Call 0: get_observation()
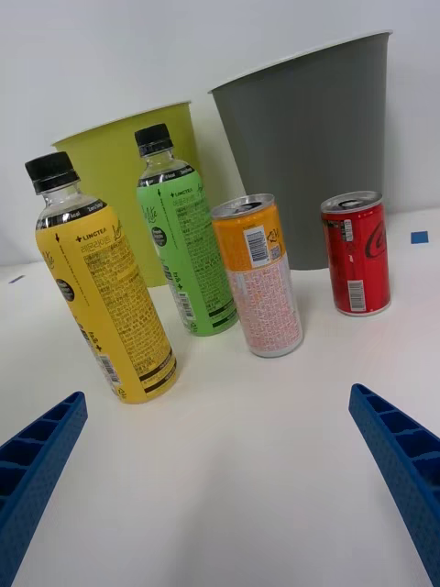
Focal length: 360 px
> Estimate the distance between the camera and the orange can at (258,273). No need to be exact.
28 centimetres.
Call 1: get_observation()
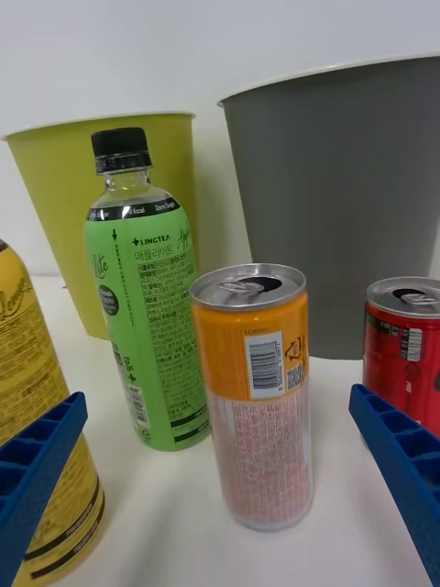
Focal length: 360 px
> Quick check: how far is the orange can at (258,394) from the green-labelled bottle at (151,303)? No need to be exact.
8 centimetres.
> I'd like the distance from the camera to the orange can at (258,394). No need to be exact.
15 centimetres.
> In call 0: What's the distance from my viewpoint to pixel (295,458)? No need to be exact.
23 centimetres.
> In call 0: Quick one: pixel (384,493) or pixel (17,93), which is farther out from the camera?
Pixel (17,93).
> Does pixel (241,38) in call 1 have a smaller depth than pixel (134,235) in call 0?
Yes.
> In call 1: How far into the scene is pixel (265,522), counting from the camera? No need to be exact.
18 centimetres.
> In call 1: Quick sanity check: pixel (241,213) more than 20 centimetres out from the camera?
Yes.
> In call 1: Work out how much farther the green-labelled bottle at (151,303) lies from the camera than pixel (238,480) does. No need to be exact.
3 centimetres.
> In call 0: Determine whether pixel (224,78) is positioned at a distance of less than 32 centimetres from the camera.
No.
